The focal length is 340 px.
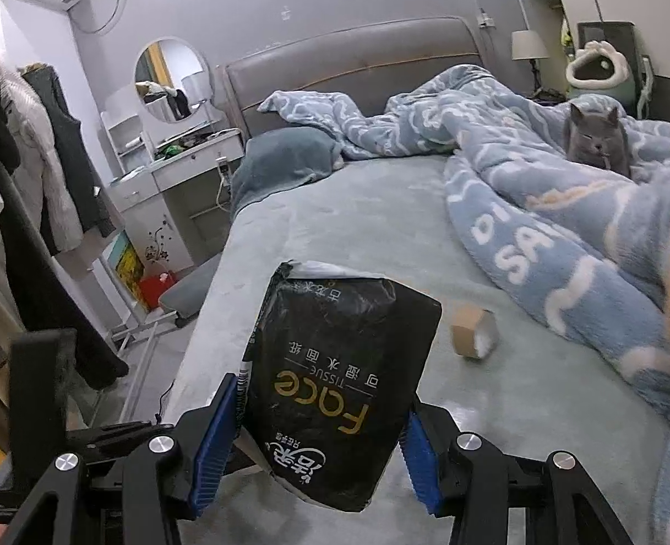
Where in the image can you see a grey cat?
[597,138]

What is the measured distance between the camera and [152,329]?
4.357 feet

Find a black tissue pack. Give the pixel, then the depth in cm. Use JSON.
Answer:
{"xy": [343, 392], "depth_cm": 9.6}

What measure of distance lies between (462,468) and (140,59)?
2.210m

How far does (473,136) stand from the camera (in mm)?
556

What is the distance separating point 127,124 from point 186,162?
556mm

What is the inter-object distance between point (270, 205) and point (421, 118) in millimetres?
488

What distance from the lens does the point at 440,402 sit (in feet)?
0.790

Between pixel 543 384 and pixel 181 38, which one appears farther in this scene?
pixel 181 38

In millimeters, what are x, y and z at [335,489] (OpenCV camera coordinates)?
(1, 68, 92)

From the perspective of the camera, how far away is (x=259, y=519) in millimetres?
186

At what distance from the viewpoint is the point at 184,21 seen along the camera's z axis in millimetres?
1406

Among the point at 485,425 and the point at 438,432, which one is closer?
the point at 438,432

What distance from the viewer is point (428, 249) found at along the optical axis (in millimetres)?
453

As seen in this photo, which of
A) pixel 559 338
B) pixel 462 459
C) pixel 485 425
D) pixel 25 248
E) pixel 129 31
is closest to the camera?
pixel 462 459

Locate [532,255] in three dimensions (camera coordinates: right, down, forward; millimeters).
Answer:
(193, -18, 290)

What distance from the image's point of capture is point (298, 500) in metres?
0.197

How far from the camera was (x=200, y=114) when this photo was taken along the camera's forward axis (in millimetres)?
1648

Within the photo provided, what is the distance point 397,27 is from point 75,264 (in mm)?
1993
